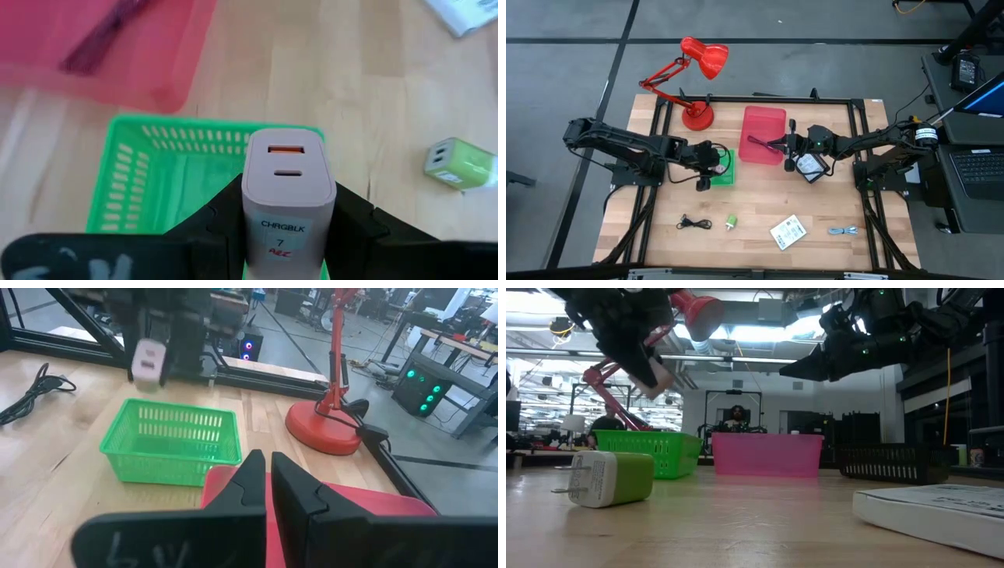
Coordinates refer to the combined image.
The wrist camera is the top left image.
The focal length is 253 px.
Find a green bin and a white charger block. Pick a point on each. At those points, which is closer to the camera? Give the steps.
Green bin: pixel (157, 179), depth: about 22.0 cm
White charger block: pixel (290, 195), depth: about 7.0 cm
Compare the depths: 7.0 < 22.0
Closer: white charger block
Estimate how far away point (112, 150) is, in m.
0.171
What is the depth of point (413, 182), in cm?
23.0
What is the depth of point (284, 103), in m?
0.247
